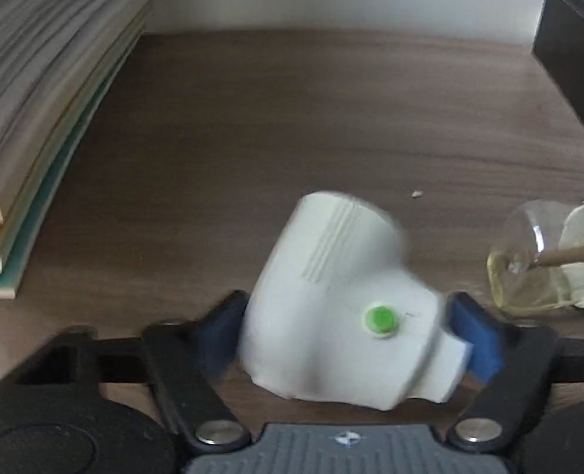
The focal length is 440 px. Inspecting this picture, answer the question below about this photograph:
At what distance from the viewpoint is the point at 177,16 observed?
344 mm

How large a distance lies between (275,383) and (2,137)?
0.145m

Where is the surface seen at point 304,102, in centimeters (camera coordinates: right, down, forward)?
(0.6, -8.1, 25.7)

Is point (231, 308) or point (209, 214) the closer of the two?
point (231, 308)

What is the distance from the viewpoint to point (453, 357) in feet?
0.360

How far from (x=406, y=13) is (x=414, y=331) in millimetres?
308

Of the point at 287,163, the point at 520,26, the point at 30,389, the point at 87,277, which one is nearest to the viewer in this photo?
the point at 30,389

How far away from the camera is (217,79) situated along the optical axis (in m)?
0.280

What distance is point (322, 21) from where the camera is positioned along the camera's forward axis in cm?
34.0

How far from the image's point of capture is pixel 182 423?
6.7cm

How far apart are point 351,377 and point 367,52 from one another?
0.258 metres

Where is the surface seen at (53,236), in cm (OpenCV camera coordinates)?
(-11.8, 0.2, 19.4)

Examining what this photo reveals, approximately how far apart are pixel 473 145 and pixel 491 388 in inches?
7.24

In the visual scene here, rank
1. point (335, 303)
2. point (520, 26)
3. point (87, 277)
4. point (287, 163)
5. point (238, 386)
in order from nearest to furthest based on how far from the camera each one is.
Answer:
point (335, 303), point (238, 386), point (87, 277), point (287, 163), point (520, 26)

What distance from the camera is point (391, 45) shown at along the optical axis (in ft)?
1.007

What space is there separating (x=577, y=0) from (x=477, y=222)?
18.7 cm

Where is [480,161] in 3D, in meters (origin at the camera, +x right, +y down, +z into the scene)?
(0.099, -0.039, 0.215)

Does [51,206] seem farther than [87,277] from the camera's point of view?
Yes

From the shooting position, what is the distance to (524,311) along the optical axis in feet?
0.500

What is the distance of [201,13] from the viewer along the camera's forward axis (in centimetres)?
34.2

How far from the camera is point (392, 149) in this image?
22.4cm

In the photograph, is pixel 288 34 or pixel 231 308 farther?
pixel 288 34

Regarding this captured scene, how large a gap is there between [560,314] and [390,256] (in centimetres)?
9.3
